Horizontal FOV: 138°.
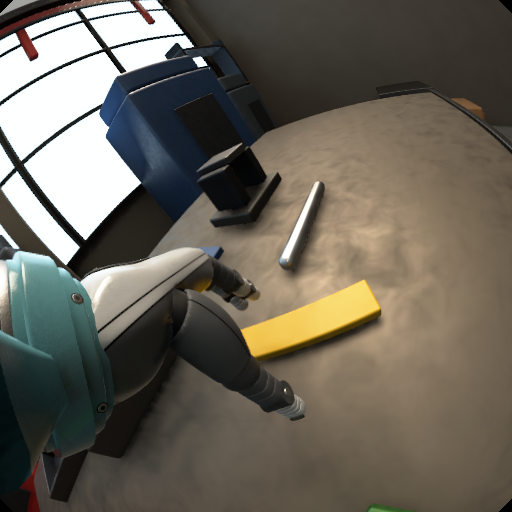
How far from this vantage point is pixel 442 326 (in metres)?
0.144

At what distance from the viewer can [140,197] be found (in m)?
1.701

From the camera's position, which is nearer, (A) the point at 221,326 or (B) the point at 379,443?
(A) the point at 221,326

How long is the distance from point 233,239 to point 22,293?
435 millimetres

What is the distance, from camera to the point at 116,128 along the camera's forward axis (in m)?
1.166

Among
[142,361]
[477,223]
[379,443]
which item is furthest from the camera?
[477,223]

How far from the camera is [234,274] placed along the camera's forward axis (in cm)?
16.8

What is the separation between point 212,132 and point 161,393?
166.6 centimetres

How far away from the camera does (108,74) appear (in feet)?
3.847

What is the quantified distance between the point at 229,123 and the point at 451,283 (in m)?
1.875

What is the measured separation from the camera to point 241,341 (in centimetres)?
9.1

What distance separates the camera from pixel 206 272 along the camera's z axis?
116mm

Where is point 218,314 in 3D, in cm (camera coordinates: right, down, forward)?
(-1.6, 2.5, 8.6)

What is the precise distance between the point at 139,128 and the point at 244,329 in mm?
1488

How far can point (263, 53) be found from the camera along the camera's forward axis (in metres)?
2.017

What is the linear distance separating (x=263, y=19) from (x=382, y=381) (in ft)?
11.665

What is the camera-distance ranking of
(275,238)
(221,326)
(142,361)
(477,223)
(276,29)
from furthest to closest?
(276,29)
(275,238)
(477,223)
(221,326)
(142,361)

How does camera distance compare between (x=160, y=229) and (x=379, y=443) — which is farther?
(x=160, y=229)

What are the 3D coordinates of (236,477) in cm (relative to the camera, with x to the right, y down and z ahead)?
(-2.0, 23.0, 13.4)

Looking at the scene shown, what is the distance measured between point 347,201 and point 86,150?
195.9cm

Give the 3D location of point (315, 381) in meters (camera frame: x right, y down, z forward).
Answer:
(0.060, 0.127, 0.183)

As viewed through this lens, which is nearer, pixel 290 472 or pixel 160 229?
pixel 290 472

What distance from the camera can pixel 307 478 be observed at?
4.38 inches
